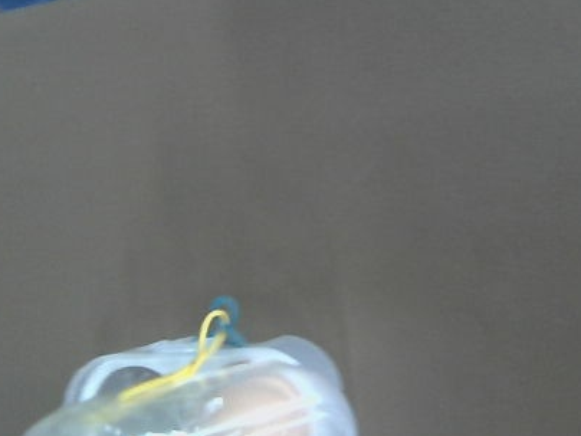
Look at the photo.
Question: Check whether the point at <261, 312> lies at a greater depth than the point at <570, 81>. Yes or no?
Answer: yes

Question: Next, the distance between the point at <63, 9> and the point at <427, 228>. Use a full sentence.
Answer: The direct distance between the point at <63, 9> and the point at <427, 228> works out to 194 mm.

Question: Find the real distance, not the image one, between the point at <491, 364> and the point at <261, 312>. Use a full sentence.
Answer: The distance from the point at <491, 364> to the point at <261, 312> is 93 mm.

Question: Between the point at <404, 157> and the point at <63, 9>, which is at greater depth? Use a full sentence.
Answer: Of the point at <404, 157> and the point at <63, 9>, the one sitting further away is the point at <63, 9>.

